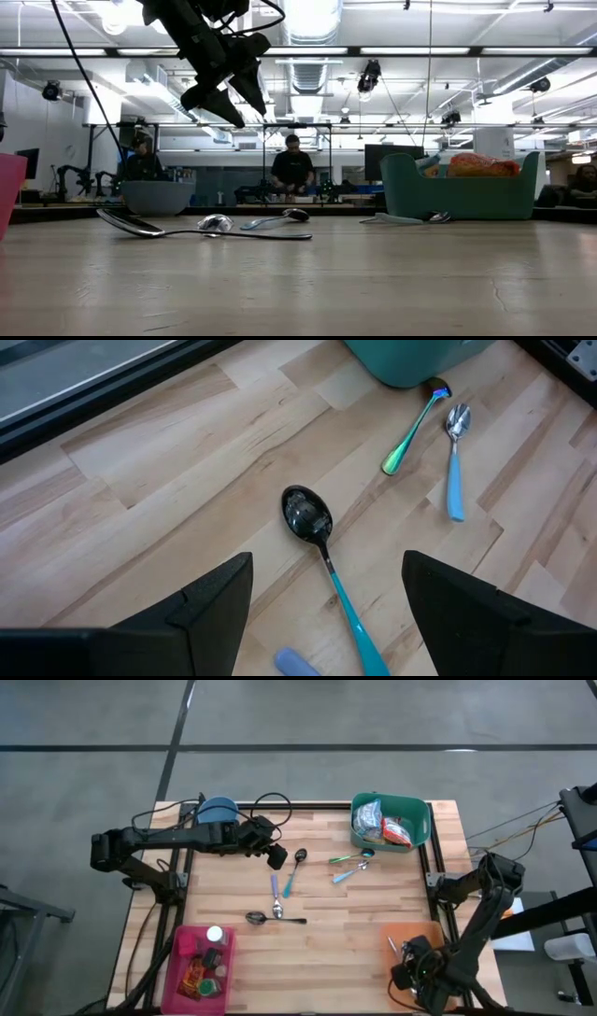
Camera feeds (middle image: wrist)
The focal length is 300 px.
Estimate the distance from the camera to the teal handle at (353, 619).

25.8 centimeters

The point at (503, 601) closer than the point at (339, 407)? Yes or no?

yes

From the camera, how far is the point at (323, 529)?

27.2 centimeters

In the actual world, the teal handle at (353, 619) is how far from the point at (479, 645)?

20.1 centimeters

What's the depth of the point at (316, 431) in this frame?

32.5 centimeters

